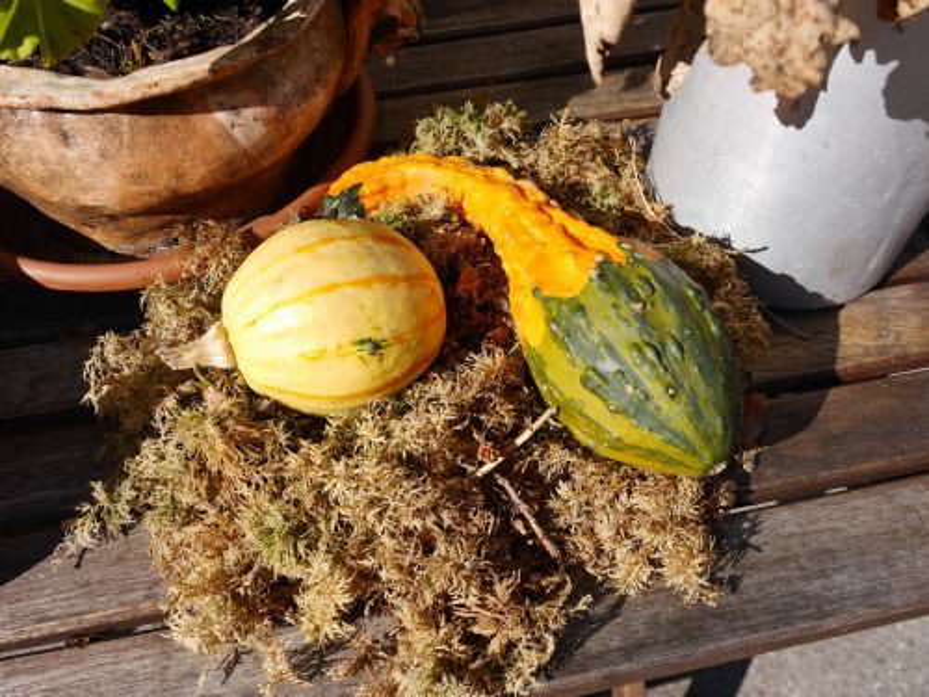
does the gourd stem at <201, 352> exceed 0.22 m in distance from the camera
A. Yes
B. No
A

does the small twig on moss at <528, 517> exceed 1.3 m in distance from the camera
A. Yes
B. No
B

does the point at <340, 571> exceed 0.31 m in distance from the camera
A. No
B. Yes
B

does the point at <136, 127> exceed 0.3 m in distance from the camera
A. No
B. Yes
B

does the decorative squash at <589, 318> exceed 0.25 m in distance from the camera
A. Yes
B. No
A

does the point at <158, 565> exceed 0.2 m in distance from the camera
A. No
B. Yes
B

